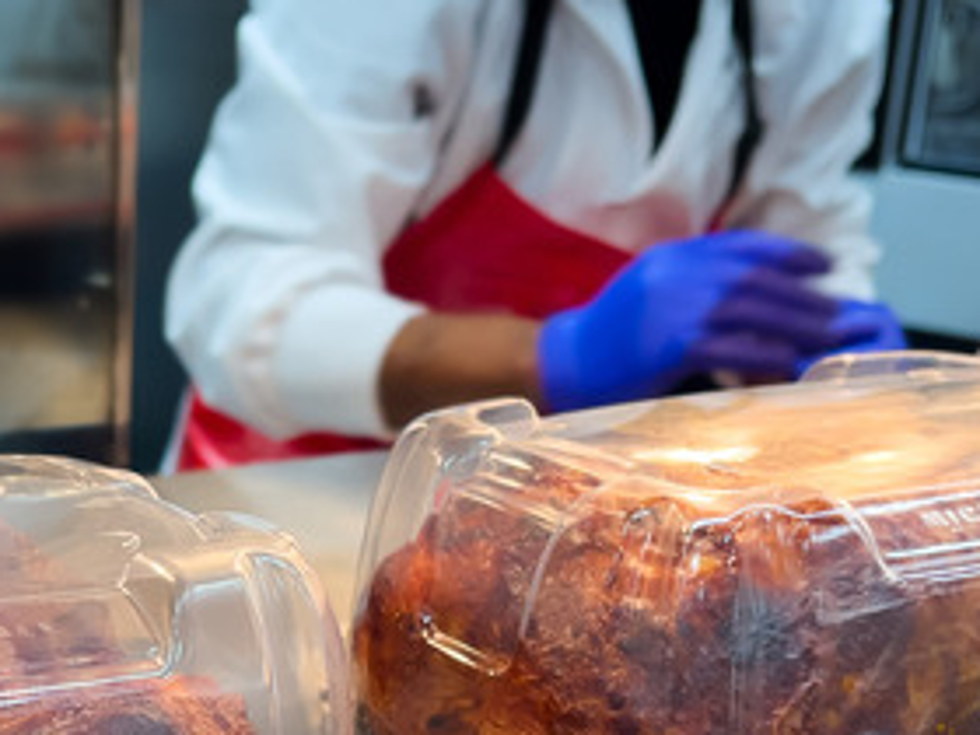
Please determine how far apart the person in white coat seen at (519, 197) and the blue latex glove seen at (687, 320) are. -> About 0.41 m.
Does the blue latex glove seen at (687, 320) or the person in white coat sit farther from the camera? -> The person in white coat.
